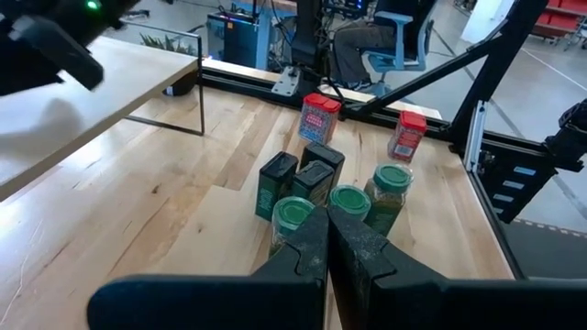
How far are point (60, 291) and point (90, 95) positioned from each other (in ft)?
0.690

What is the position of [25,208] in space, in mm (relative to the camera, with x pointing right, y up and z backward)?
(-344, -52, -374)

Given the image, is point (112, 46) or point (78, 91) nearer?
point (78, 91)

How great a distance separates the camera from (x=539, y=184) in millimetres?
704

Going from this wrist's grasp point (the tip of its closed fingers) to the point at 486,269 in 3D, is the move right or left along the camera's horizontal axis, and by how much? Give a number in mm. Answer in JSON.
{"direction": "right", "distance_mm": 256}

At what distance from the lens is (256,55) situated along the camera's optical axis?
93.41 inches

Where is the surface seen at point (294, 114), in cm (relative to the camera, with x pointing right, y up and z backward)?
(-0.1, 12.4, -68.8)

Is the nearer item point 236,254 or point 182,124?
point 236,254

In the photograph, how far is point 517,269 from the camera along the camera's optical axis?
1.359ft

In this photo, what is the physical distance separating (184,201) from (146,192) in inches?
2.28

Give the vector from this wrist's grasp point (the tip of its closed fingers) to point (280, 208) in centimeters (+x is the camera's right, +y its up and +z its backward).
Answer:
(-2.5, -2.1, -18.3)

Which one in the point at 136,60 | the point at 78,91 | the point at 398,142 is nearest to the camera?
the point at 78,91

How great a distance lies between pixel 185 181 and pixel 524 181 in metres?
0.758

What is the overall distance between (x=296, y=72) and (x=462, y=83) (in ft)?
11.095

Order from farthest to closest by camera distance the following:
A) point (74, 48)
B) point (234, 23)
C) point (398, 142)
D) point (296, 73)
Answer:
point (234, 23) → point (296, 73) → point (398, 142) → point (74, 48)

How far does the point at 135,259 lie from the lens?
34.1cm

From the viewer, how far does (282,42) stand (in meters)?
2.565

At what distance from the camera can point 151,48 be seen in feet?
1.564

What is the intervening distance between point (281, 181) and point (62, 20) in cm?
26.3

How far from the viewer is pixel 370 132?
2.213 ft

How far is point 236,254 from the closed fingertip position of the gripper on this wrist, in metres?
0.286

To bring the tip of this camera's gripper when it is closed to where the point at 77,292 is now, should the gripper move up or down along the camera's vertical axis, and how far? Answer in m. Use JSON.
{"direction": "down", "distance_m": 0.110}

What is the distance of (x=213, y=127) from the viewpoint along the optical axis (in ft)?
1.934

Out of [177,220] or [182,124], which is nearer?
[177,220]

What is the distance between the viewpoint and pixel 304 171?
38.6cm

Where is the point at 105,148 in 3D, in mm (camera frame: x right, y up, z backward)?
(-315, 31, -490)

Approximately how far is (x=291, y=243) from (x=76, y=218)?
410 mm
